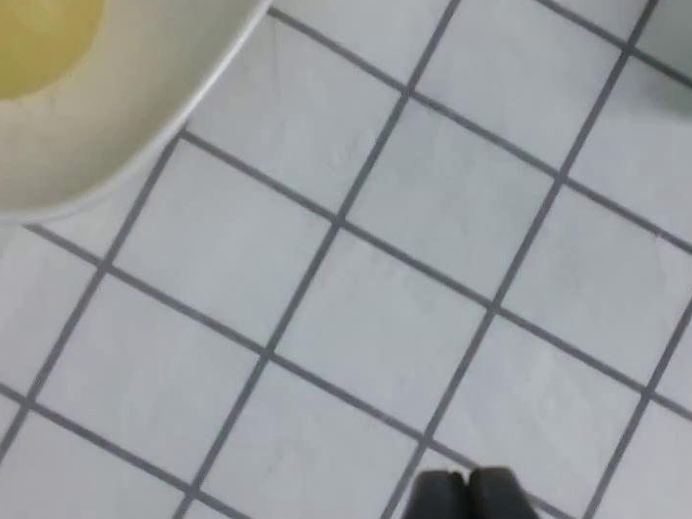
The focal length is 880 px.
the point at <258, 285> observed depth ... 9.5 inches
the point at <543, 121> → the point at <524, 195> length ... 0.8 inches
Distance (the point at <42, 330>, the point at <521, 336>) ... 5.0 inches
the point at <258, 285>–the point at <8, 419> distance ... 2.9 inches
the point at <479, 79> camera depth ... 9.6 inches
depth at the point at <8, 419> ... 9.4 inches
